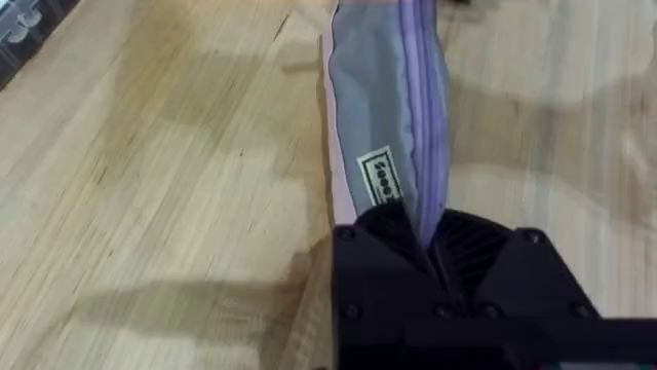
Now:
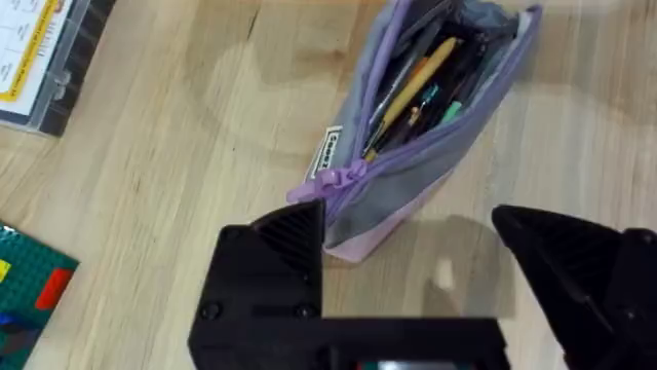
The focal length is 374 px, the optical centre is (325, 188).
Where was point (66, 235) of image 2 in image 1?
out of view
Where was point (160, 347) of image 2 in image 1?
out of view
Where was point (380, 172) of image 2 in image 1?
moved
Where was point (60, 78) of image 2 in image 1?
[25, 16]
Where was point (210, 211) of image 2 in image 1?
[199, 224]
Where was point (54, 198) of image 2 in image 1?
out of view
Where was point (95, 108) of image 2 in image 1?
[62, 69]
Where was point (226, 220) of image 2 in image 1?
[219, 239]
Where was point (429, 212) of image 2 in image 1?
hidden
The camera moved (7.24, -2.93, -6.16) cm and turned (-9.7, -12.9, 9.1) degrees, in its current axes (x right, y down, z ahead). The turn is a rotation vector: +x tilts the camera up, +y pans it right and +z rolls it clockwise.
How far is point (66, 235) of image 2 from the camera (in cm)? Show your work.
Match in image 1: out of view, so can't triangulate
Depth ≈ 31.7 cm
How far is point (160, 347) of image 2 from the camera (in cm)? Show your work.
Match in image 1: out of view, so can't triangulate
Depth ≈ 29.6 cm
